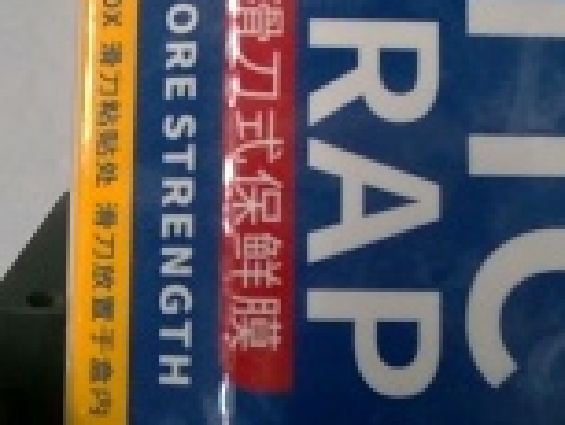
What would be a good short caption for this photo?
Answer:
Close-up of a blue cling wrap box turned sideways
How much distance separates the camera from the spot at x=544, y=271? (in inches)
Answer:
2.6 inches
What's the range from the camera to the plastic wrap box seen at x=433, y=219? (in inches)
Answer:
2.6 inches
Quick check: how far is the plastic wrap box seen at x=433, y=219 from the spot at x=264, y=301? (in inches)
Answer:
0.6 inches
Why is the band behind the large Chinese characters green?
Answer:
It's actually red.
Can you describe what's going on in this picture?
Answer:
A blue package with a yellow edge fills most of the view, turned so its text runs sideways. It carries large white English letters, Chinese characters on a red band, and smaller print on the yellow strip. A dark part with a hole pokes in at the left against a pale background.
